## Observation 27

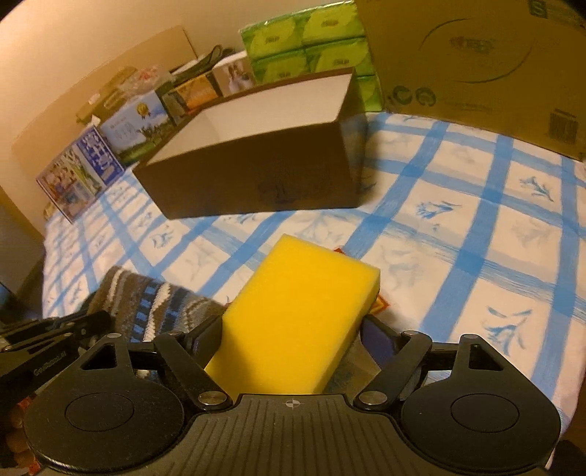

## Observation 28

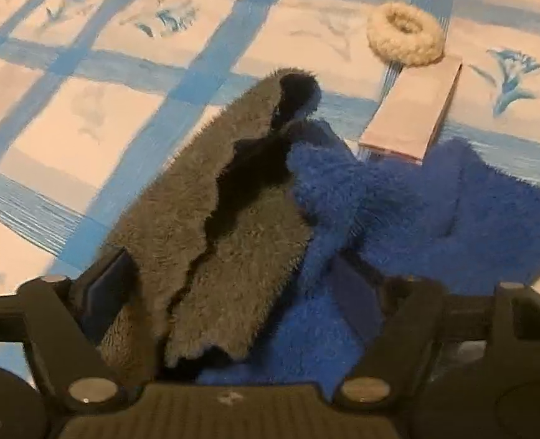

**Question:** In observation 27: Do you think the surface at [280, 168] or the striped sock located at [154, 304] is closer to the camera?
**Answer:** striped sock located at [154, 304]

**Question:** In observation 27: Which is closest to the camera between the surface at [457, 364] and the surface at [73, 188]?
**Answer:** surface at [457, 364]

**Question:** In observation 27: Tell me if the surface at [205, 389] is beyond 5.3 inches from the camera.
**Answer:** no

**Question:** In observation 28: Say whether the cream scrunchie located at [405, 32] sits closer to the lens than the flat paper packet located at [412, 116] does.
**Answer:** no

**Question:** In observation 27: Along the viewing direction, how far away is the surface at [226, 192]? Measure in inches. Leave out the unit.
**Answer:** 14.5

